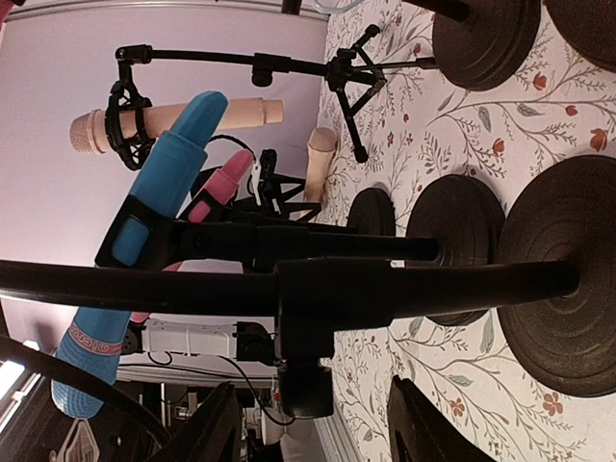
[request] For the gripper to line up with the low stand seen at (339, 71), what vertical move in the tool frame is needed? I need it in millimeters. Reply in plain English.
[reply] Go 102 millimetres up.
[request] Sideways and up-down adjustment to point the claw at the short round-based stand seen at (482, 38)? I need it in millimeters. Reply in plain English.
[reply] Just 115 millimetres to the right and 129 millimetres up.
[request] How far is the low stand seen at (339, 71) displaced sideways from the gripper fingers? I need it in millimeters. Reply in plain English.
[reply] Something like 32 millimetres to the right.
